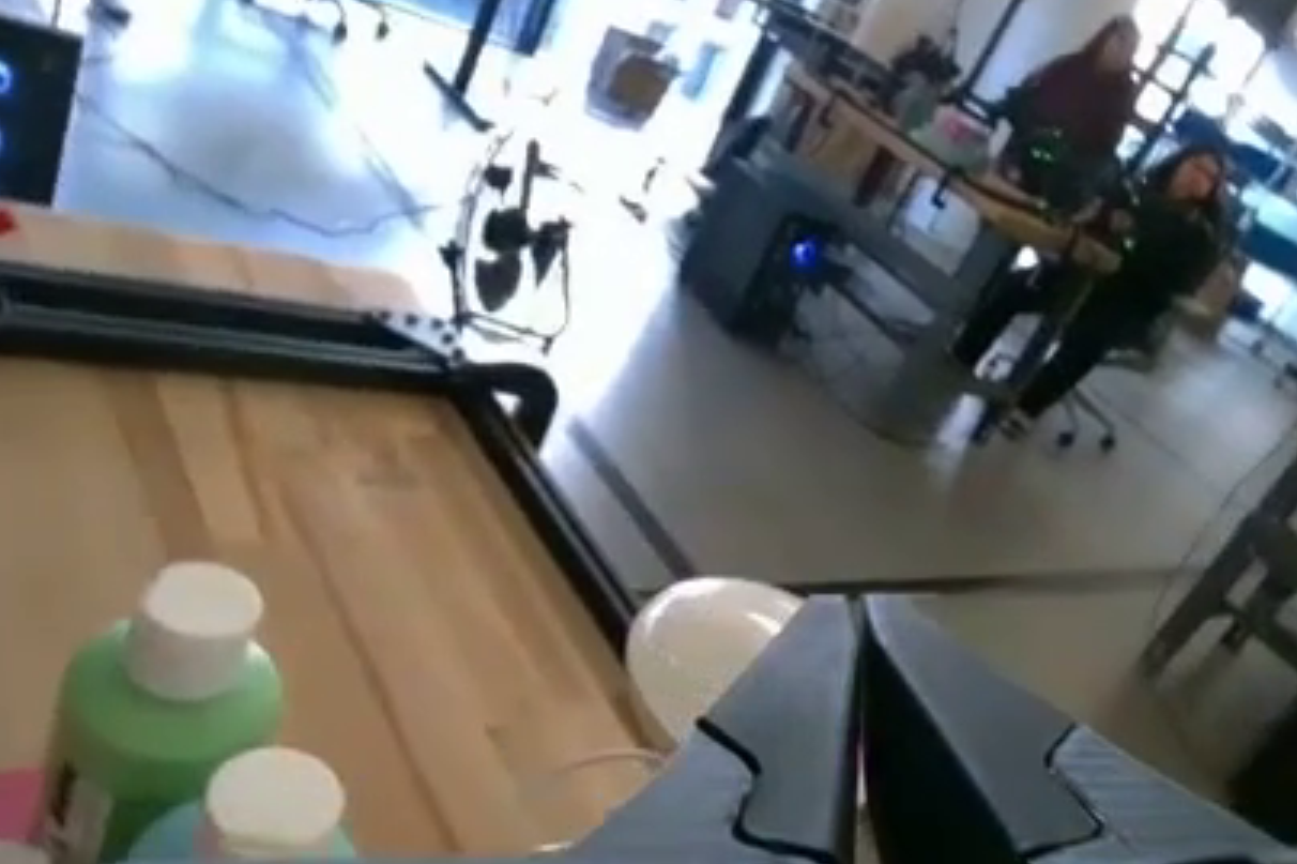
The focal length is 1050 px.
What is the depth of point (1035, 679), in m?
2.645
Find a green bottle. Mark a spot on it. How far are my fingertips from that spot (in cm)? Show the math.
Where the fingertips would meet: at (879, 649), depth ≈ 10.9 cm
Green bottle: at (174, 692), depth ≈ 24.8 cm
Ahead = object depth − fingertip depth = 24.8 − 10.9 = 13.9 cm
Right of the fingertips ≈ -15.4 cm
Down from the fingertips ≈ 3.4 cm
Total distance = √(ahead² + right² + down²) = √(13.9² + (-15.4)² + 3.4²) = 21.0 cm
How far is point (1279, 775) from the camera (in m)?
2.488
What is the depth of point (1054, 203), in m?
3.671
